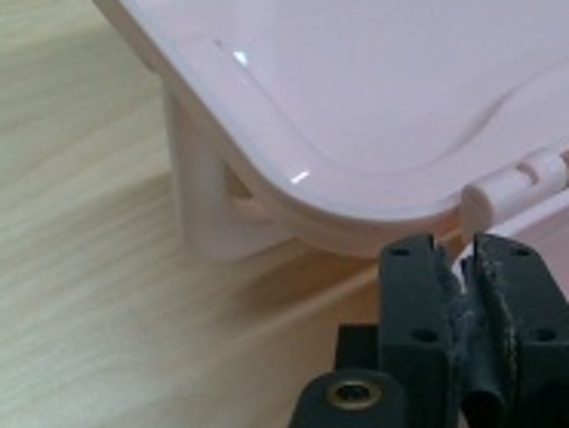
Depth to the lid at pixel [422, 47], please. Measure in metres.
0.190 m.

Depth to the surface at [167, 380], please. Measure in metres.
0.222 m.

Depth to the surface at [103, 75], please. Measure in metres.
0.298 m.

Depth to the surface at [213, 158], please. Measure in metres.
0.194 m.

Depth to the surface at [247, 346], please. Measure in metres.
0.231 m.

